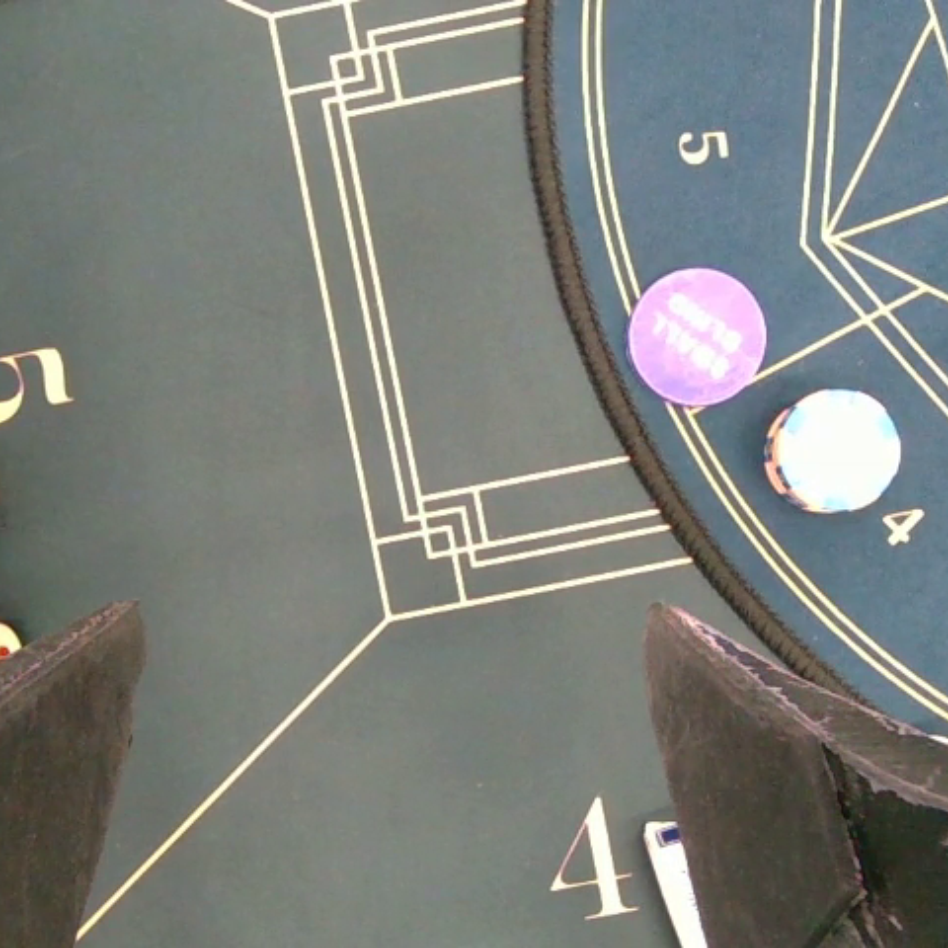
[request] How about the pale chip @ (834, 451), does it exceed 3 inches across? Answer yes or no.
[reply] No.
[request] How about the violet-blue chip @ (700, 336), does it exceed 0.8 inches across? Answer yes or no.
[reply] Yes.
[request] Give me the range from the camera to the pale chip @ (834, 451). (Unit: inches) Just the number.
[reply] 10.9
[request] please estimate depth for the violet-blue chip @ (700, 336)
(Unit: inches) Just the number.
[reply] 11.5
